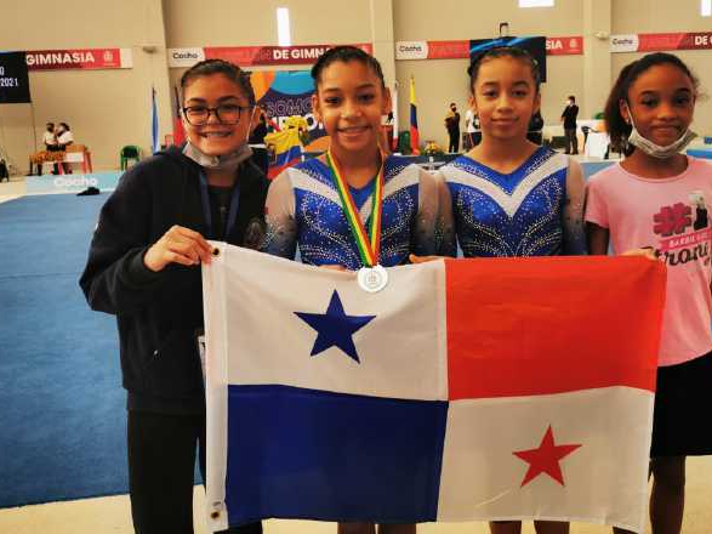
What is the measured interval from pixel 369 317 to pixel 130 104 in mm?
22565

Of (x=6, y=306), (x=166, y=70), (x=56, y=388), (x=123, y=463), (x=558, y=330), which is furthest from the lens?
(x=166, y=70)

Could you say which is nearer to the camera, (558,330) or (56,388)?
(558,330)

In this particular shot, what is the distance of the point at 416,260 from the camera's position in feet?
6.33

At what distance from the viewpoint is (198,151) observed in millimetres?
2060

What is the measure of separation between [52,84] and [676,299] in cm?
2334

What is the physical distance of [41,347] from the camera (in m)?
5.52

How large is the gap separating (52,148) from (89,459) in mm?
19481

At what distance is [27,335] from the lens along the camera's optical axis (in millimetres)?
5838

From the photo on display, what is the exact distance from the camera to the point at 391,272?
6.40 ft

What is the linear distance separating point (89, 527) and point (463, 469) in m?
1.70

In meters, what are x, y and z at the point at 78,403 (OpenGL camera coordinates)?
(-1.63, -0.80, -4.33)

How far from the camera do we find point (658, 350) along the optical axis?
6.40 feet

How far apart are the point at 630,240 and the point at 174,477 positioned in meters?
1.48

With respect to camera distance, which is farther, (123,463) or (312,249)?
(123,463)

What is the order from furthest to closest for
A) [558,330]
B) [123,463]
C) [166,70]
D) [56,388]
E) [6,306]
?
[166,70], [6,306], [56,388], [123,463], [558,330]

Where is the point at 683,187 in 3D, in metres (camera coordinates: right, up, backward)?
(0.98, 0.24, -2.12)

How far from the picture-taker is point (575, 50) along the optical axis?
23838mm

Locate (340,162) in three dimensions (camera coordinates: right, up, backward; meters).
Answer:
(-0.05, 0.31, -2.13)

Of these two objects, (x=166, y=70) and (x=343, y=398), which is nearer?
(x=343, y=398)

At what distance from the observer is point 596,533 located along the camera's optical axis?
8.69 feet

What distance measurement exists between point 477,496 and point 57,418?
291 cm

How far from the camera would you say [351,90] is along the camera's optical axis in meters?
2.06
